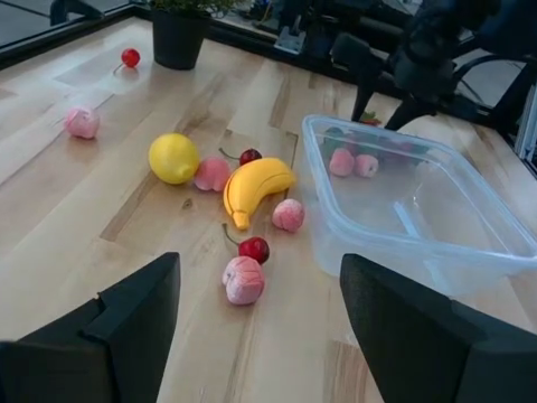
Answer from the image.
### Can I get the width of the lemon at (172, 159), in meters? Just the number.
0.055

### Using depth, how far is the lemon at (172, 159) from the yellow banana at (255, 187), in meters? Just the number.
0.092

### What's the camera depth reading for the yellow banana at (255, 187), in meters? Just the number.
0.384

